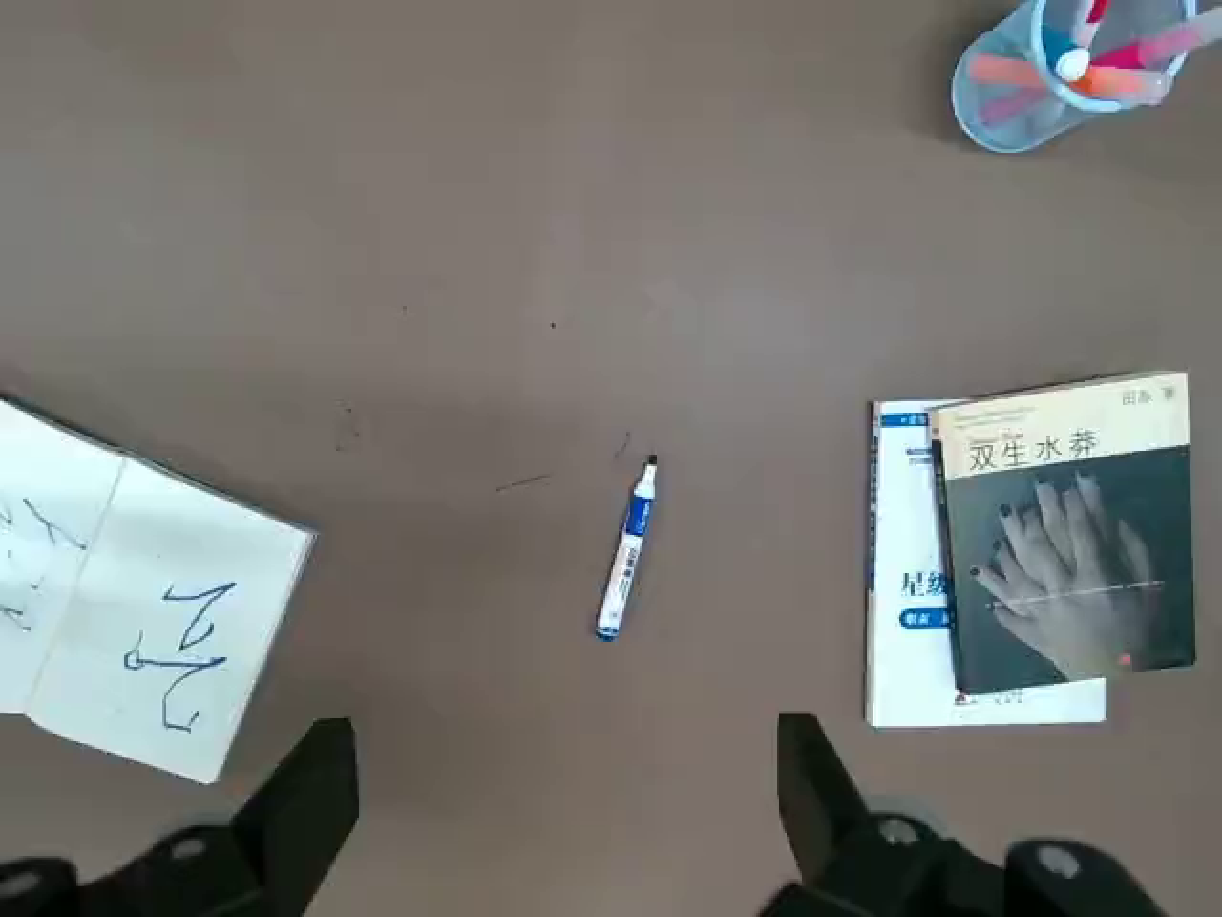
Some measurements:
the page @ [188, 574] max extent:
21 cm
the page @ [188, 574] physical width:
14 cm
